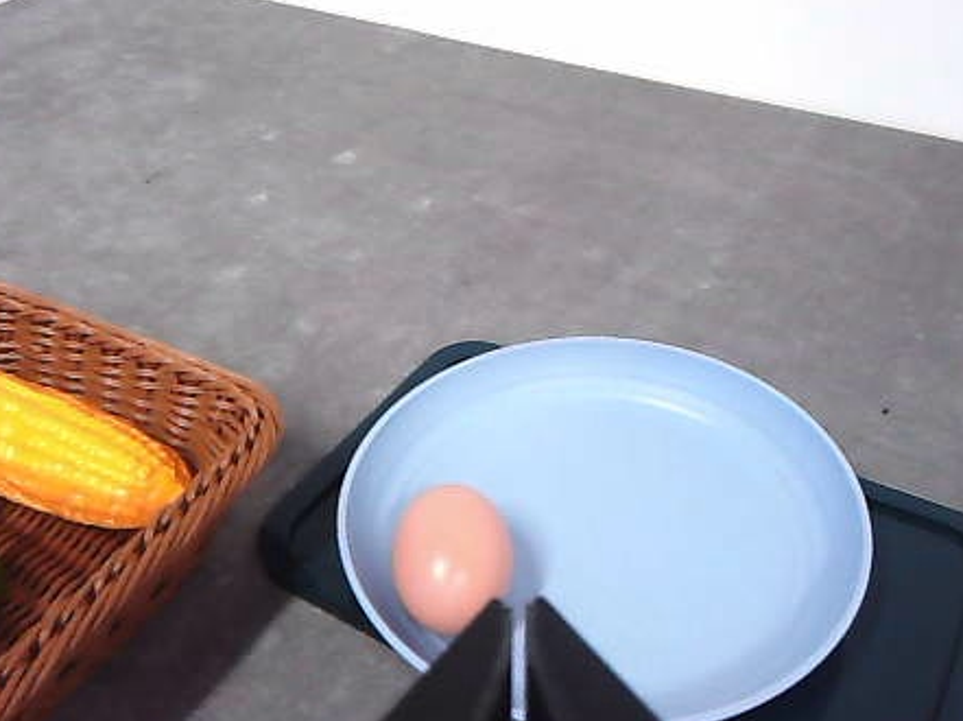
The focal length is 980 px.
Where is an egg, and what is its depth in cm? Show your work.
Pixel: (455, 551)
Edge pixels: (394, 560), (512, 560)
Size in the image = 512 - 394 = 118 px
Physical size ≈ 4.1 cm
Depth = focal length · physical size / size in the image = 980 · 4.1 / 118 = 34.1 cm
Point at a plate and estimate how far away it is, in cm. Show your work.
Pixel: (686, 514)
Edge pixels: (350, 461), (866, 583)
Size in the image = √((866 - 350)² + (583 - 461)²) = 530 px
Physical size ≈ 19.8 cm
Depth = focal length · physical size / size in the image = 980 · 19.8 / 530 = 36.6 cm
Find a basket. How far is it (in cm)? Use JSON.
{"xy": [110, 588], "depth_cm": 31.2}
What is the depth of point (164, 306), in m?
0.53
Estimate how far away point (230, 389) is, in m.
0.38
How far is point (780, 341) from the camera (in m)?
0.50
